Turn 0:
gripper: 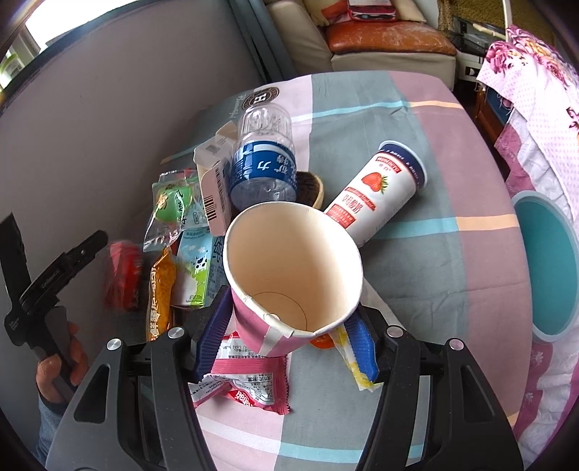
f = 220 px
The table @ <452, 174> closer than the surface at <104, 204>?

Yep

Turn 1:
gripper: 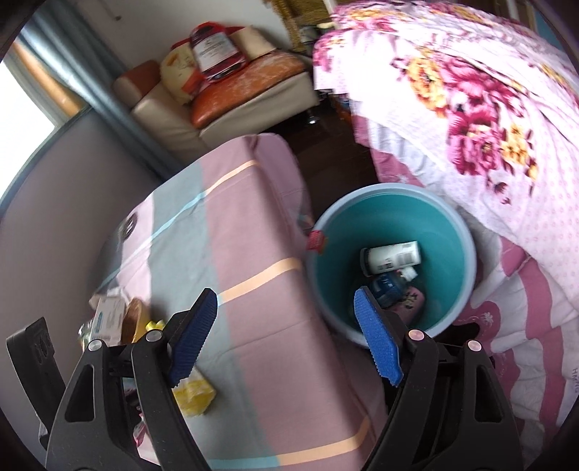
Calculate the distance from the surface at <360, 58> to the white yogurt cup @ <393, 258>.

43.4cm

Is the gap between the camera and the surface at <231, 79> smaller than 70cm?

Nope

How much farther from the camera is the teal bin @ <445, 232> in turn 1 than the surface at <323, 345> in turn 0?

10.8cm

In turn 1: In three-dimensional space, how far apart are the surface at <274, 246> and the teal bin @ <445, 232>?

25.6cm

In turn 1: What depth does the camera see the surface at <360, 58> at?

35.9cm

